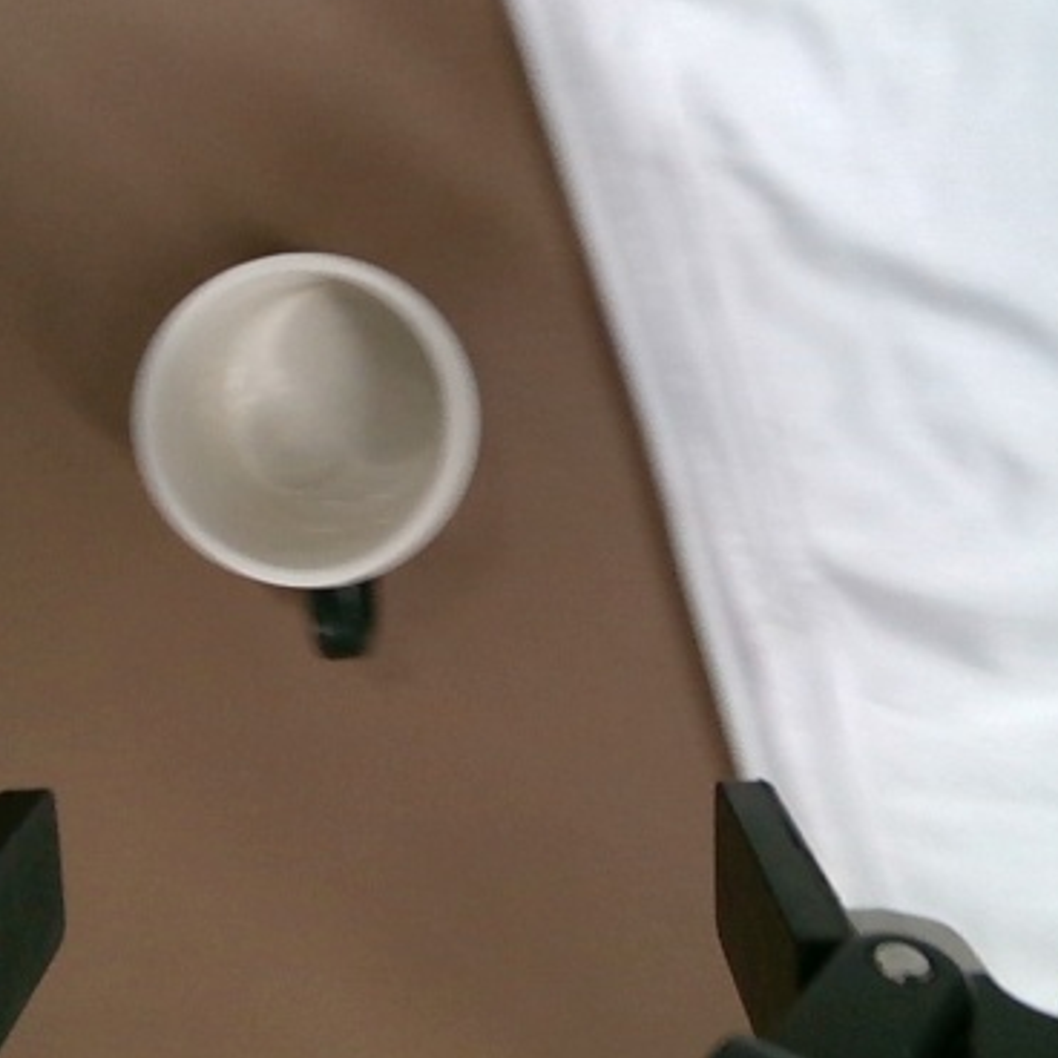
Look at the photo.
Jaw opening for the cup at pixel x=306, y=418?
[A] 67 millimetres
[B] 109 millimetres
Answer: B
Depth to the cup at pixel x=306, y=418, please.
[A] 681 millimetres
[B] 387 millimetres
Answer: B
